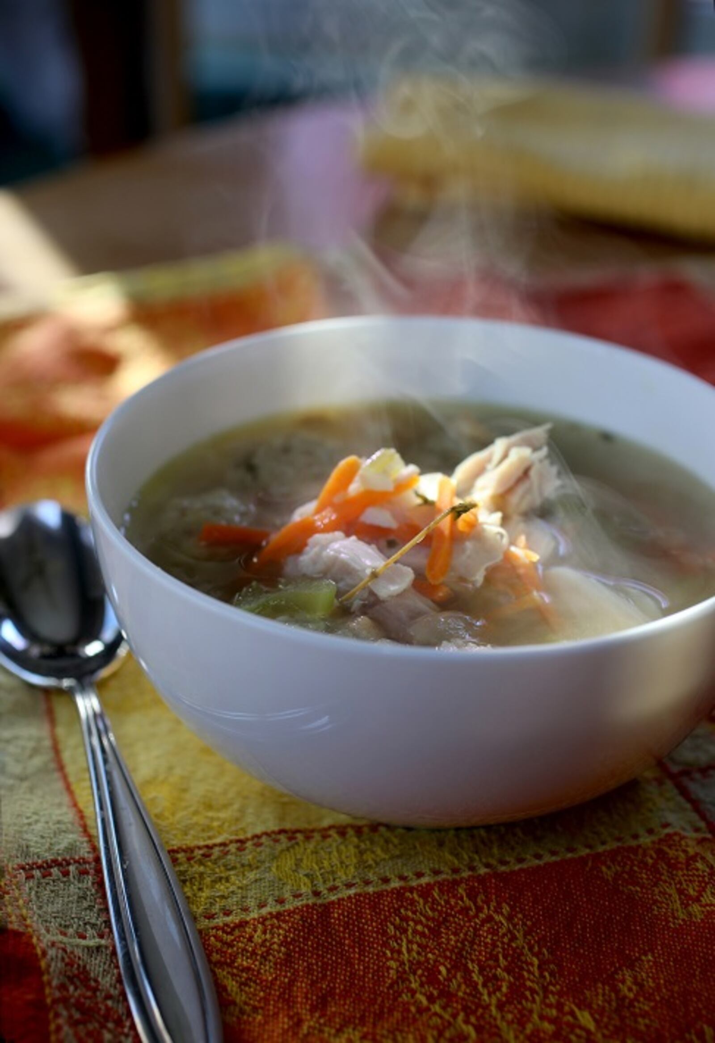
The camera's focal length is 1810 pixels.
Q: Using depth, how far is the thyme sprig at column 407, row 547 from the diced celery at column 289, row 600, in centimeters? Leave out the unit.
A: 3.0
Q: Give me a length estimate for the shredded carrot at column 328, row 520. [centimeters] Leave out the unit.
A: 4.5
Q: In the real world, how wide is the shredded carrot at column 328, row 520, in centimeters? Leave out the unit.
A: 0.6
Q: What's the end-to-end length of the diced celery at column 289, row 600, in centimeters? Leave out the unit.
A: 2.3
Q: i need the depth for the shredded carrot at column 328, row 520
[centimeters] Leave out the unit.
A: 44.6
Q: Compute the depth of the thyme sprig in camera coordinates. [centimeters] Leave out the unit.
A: 42.0
